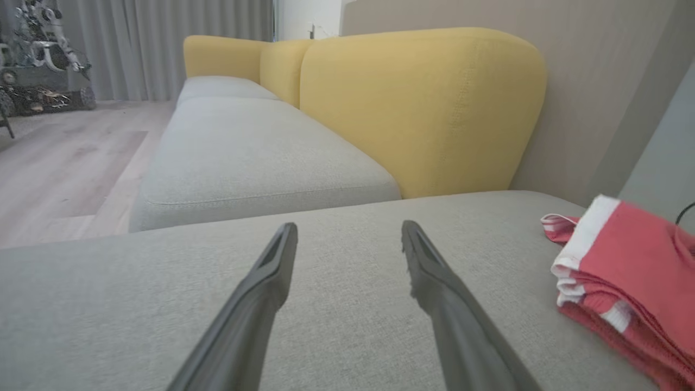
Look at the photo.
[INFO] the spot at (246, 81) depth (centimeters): 215.2
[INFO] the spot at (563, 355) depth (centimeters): 20.6
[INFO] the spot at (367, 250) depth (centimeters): 30.1
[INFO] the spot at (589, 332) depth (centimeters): 22.9
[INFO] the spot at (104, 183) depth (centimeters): 114.0
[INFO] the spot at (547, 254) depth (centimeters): 33.4
